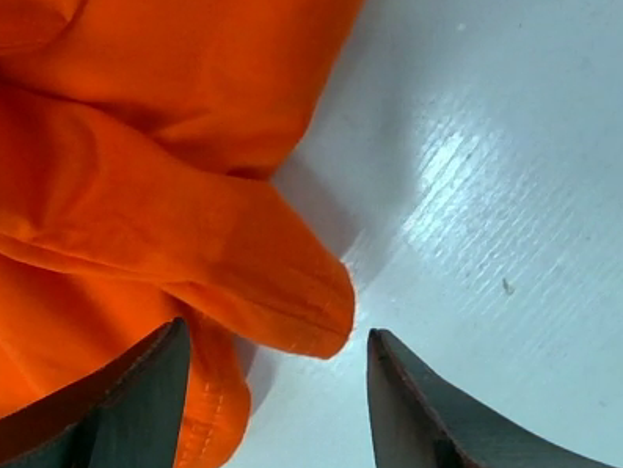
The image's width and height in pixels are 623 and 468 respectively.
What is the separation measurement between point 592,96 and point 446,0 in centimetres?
5.1

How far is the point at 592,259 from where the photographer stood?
0.201m

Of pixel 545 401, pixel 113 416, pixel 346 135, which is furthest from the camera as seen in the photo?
pixel 545 401

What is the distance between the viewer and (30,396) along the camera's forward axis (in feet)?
0.762

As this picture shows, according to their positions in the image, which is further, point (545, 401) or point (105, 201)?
point (545, 401)

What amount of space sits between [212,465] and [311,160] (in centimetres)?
10.9

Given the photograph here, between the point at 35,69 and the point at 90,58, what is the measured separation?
0.055ft

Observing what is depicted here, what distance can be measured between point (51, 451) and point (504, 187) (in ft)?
0.517

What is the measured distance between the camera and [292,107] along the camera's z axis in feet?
0.592

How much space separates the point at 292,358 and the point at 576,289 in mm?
101

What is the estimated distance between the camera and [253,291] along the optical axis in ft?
0.568

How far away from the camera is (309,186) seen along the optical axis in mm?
197

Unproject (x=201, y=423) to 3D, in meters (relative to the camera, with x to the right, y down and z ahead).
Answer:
(-0.035, 0.061, 0.195)

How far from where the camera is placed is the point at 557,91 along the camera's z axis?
18.1cm

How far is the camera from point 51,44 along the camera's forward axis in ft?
0.578

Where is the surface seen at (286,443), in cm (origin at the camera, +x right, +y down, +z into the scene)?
(-1.0, 8.4, 24.1)

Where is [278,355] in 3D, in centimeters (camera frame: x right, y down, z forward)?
(-1.2, 4.5, 22.4)

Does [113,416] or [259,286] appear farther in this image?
[259,286]

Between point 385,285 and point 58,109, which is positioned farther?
point 385,285

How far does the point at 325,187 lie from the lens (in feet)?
0.647

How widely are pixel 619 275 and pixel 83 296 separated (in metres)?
0.174

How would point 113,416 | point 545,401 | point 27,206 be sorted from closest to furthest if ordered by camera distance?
point 113,416 < point 27,206 < point 545,401

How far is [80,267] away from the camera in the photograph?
177 millimetres
